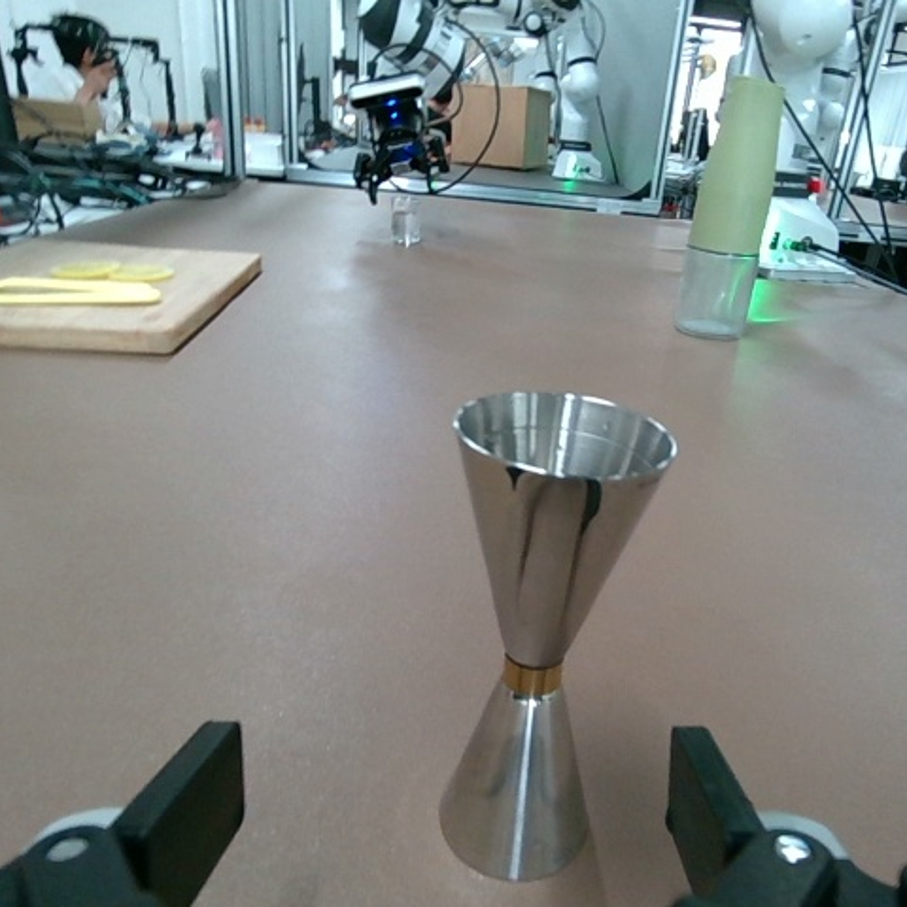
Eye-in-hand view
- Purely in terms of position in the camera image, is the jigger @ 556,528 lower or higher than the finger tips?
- Higher.
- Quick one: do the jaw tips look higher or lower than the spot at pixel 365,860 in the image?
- Higher.
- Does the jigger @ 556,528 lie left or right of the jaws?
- Right.
